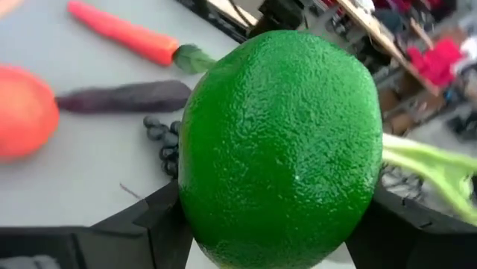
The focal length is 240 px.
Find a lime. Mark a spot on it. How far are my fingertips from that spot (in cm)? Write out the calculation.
Where the fingertips would meet: pixel (262, 176), depth ~ 10.9 cm
Lime: pixel (283, 142), depth ~ 6.3 cm
Ahead = object depth - fingertip depth = 6.3 - 10.9 = -4.6 cm
Right of the fingertips ~ 0.1 cm
Down from the fingertips ~ -1.7 cm
Straight-line distance = sqrt(ahead**2 + right**2 + down**2) = sqrt((-4.6)**2 + 0.1**2 + (-1.7)**2) = 4.9 cm
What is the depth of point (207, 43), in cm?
45.7
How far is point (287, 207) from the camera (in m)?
0.063
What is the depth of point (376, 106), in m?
0.071
